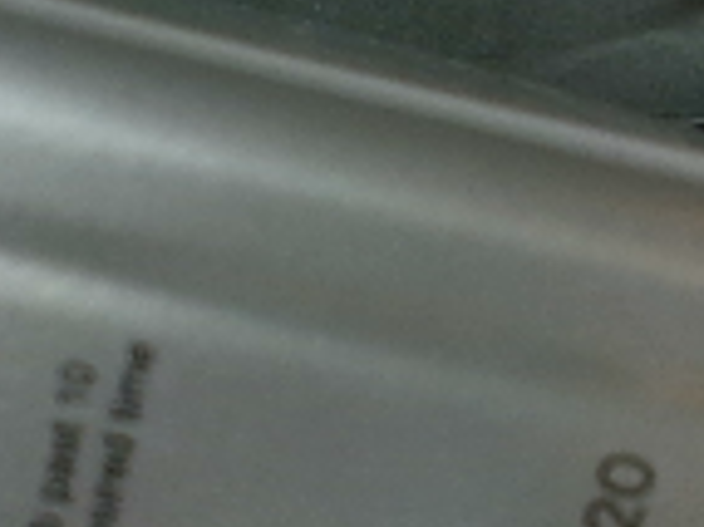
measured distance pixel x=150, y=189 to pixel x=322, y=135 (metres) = 0.008
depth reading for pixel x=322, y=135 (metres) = 0.070
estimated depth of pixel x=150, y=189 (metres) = 0.069
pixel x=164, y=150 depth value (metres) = 0.069
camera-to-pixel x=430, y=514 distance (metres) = 0.071
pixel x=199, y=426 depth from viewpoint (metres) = 0.070
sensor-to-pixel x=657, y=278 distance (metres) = 0.070
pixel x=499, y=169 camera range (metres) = 0.071
